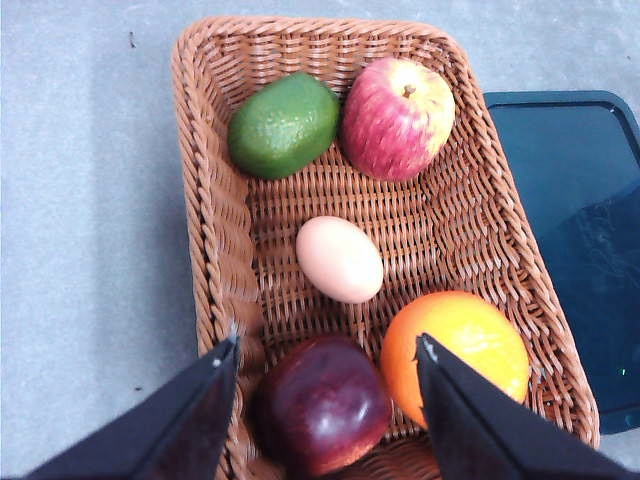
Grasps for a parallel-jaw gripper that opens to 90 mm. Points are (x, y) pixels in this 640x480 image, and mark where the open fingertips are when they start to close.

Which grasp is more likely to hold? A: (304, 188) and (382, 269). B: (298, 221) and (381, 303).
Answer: B

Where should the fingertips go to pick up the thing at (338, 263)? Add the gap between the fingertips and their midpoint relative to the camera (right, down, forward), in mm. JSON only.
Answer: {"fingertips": [[289, 232], [380, 300]], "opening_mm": 73, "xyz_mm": [1, 17, 289]}

